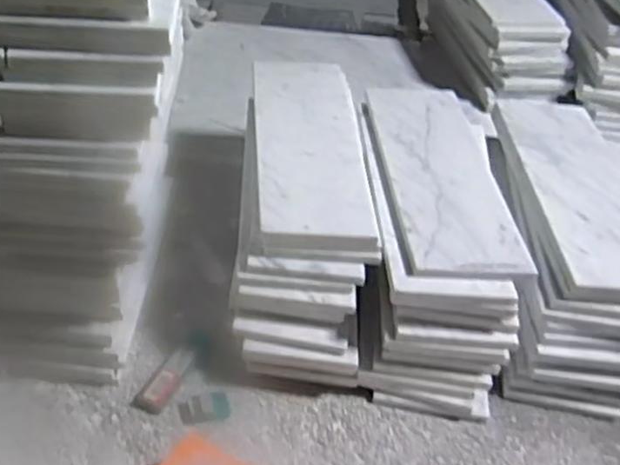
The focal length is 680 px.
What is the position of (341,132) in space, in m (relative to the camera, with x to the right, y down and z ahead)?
(0.030, -0.102, 0.721)

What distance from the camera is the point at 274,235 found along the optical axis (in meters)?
0.586

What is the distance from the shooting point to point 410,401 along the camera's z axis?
62.2 centimetres

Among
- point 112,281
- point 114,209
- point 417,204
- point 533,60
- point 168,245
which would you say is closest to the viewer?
point 114,209

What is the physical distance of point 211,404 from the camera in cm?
59.1

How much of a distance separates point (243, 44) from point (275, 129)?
46.9 cm

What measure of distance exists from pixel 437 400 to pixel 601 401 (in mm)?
153

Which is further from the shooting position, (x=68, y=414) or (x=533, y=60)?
(x=533, y=60)

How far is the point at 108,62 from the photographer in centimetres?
44.4

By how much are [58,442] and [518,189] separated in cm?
51.9

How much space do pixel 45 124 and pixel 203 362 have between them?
272mm

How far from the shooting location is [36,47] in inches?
17.00

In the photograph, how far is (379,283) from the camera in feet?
1.995

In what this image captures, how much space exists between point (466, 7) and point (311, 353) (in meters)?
0.650

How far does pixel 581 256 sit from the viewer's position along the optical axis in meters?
0.640

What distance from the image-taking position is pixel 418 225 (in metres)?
0.626

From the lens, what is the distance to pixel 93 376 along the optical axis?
592 millimetres

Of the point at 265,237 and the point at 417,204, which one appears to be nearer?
the point at 265,237

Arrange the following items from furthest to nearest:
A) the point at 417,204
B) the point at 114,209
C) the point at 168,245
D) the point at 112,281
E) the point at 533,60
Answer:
1. the point at 533,60
2. the point at 168,245
3. the point at 417,204
4. the point at 112,281
5. the point at 114,209

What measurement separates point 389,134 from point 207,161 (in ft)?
0.739

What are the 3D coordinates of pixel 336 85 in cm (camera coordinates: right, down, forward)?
(2.6, -16.2, 78.4)

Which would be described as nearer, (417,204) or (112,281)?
(112,281)

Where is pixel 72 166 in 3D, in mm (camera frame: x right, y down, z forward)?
(-169, -47, 472)
